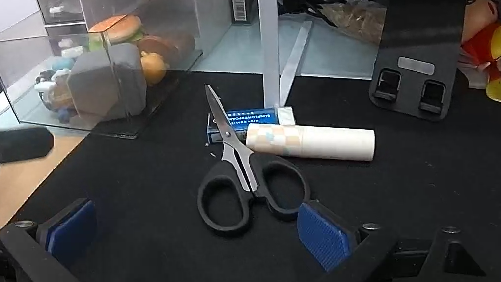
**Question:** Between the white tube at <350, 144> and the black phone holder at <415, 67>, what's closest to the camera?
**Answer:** white tube

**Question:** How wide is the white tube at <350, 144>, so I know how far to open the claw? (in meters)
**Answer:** 0.019

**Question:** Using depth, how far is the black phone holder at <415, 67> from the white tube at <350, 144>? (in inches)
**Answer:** 3.8

